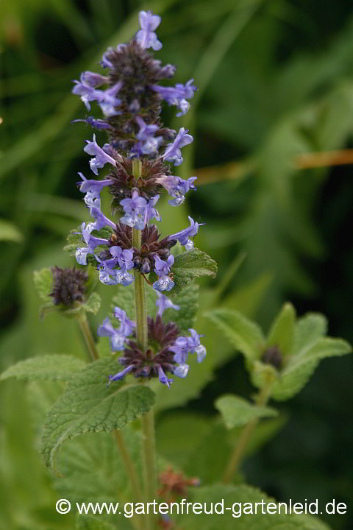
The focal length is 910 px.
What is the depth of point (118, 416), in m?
0.343
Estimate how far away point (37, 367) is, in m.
0.384
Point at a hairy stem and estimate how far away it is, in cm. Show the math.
Location: (144, 344)
Endpoints: (135, 159), (150, 527)
Span in pixels = √((150 - 135)² + (527 - 159)²) = 368 px
Actual span ≈ 15.6 cm
Distance from the camera = focal length × actual span / span in pixels = 910 × 15.6 / 368 = 38.6 cm
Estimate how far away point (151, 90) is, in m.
0.313
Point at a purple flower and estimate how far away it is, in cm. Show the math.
Location: (177, 95)
Endpoints: (151, 87), (192, 97)
Span in pixels = √((192 - 151)² + (97 - 87)²) = 42 px
Actual span ≈ 1.5 cm
Distance from the camera = focal length × actual span / span in pixels = 910 × 1.5 / 42 = 32.5 cm
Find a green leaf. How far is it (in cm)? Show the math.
Location: (93, 406)
Endpoints: (43, 437), (138, 384)
Span in pixels = √((138 - 43)² + (437 - 384)²) = 109 px
Actual span ≈ 4.2 cm
Distance from the camera = focal length × actual span / span in pixels = 910 × 4.2 / 109 = 35.1 cm
